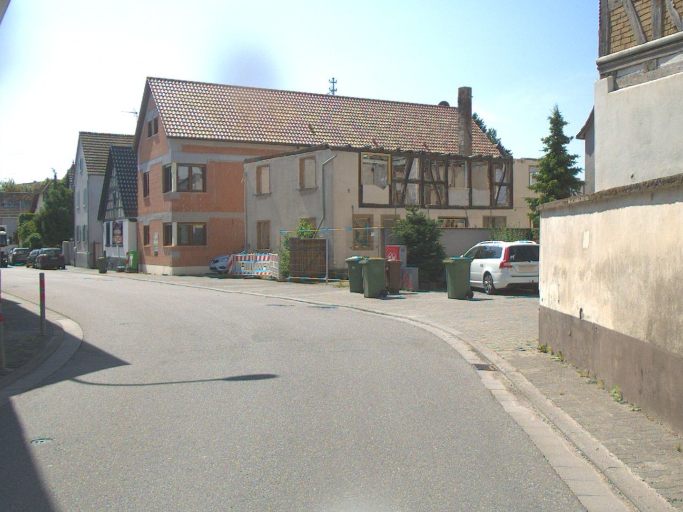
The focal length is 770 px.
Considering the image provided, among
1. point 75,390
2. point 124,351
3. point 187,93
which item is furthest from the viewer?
point 187,93

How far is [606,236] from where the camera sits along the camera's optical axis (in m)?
7.94

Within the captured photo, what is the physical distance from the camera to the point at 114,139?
62.1 m

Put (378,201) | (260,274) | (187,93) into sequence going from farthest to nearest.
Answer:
(187,93), (260,274), (378,201)

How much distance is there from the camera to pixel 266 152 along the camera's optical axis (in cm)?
4342

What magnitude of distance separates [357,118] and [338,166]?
1707 cm

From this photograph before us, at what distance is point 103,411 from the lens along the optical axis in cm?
723

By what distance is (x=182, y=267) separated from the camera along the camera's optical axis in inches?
1629

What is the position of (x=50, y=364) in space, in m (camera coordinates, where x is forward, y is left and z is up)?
(10.35, 3.80, -1.35)

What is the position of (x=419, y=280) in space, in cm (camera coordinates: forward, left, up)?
(2480, -253, -75)

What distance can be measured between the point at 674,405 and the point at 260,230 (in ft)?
106

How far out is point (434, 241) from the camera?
24829mm

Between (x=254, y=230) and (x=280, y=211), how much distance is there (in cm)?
272

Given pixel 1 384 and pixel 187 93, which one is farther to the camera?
pixel 187 93

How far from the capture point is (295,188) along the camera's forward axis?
34.4 metres

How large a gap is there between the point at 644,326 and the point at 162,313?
12.4 metres

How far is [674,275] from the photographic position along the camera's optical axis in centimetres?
613

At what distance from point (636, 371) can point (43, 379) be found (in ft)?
21.3

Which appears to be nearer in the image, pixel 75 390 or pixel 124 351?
pixel 75 390

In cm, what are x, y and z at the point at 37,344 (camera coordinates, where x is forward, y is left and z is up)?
(1204, 462, -128)

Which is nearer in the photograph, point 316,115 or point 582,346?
point 582,346

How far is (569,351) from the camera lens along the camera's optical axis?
9.42m

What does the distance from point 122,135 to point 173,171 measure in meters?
23.7
